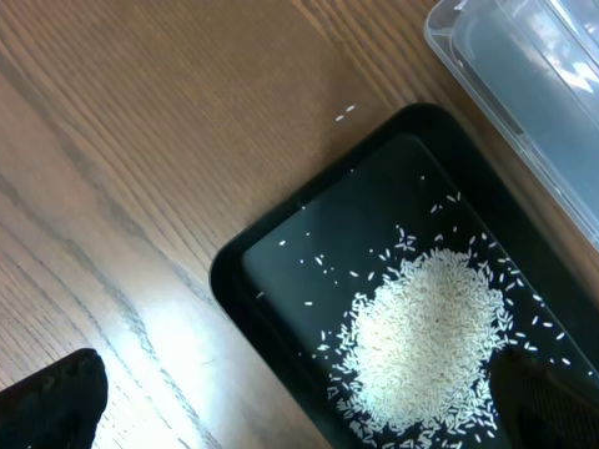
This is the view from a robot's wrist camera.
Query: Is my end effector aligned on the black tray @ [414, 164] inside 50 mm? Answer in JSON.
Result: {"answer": false}
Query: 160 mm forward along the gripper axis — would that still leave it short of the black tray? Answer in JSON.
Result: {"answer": true}
